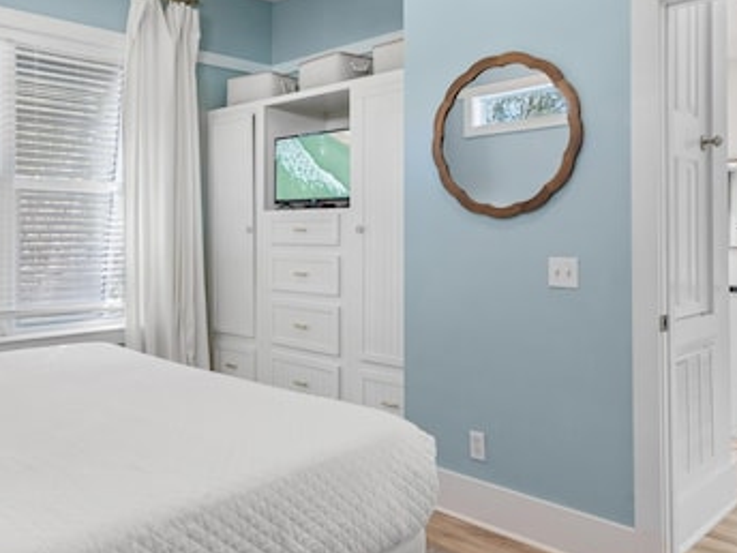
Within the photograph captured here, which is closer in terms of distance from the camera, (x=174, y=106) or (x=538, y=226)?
(x=538, y=226)

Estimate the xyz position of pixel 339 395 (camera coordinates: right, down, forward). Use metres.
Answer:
(-0.17, 0.64, 3.67)

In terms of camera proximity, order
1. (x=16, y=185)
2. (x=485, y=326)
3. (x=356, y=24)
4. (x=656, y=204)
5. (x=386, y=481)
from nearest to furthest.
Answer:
(x=386, y=481), (x=656, y=204), (x=485, y=326), (x=16, y=185), (x=356, y=24)

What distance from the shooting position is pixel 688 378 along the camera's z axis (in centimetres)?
279

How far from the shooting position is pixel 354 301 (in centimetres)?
358

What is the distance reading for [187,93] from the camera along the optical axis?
4046 millimetres

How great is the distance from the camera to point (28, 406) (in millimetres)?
1936

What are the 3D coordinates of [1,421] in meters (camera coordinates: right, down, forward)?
(-1.02, 0.40, 1.78)

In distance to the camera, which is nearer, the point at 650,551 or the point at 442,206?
the point at 650,551

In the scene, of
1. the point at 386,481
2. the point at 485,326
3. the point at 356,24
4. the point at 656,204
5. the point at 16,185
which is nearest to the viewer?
the point at 386,481

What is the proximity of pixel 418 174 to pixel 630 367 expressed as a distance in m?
1.19

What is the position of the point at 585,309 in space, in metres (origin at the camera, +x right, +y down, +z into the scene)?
(0.77, 0.11, 2.55)

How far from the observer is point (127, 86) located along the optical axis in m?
3.80

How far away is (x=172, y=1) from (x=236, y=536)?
11.8ft

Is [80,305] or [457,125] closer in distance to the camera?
[457,125]

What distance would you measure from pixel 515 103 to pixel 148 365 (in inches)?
69.3

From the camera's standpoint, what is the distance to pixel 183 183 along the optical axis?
4.05m

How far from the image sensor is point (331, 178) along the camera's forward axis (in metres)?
3.69

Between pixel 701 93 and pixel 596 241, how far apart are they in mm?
918

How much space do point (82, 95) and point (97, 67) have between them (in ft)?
0.65

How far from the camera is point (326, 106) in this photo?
3.95 metres

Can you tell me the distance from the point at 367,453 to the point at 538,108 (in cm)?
157

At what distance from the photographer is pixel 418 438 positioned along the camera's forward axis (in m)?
1.91
